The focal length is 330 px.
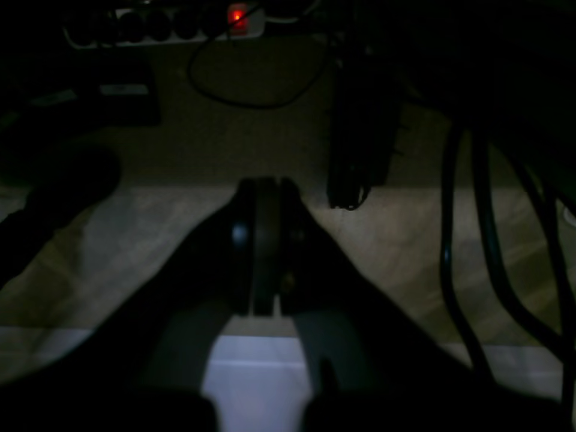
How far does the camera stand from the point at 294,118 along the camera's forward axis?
24.28 inches

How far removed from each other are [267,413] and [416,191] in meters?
0.60

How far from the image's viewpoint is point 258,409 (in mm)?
756

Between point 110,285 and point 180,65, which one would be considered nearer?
point 180,65

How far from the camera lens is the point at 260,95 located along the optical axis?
1.948ft

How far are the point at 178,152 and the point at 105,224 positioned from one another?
29.2 centimetres

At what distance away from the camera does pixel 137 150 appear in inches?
25.87

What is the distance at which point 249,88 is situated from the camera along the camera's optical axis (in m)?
0.59

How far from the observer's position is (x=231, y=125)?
626 mm

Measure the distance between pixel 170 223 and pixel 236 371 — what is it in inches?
15.83

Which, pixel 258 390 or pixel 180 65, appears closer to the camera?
pixel 180 65

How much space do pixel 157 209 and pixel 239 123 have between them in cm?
28.9

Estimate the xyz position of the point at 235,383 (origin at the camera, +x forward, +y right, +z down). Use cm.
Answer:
(78.5, -13.0, 40.9)

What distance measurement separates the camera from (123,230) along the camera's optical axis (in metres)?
0.78

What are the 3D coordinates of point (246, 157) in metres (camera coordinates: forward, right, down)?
(0.662, -0.085, -0.119)

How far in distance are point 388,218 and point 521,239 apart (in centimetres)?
30.4

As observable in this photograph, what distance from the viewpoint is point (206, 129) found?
63.1 cm

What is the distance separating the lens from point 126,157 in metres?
0.67

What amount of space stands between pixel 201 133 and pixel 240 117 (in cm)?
8.5

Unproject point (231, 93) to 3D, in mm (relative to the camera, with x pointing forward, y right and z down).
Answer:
(593, -104, -224)

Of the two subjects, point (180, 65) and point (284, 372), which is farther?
point (284, 372)
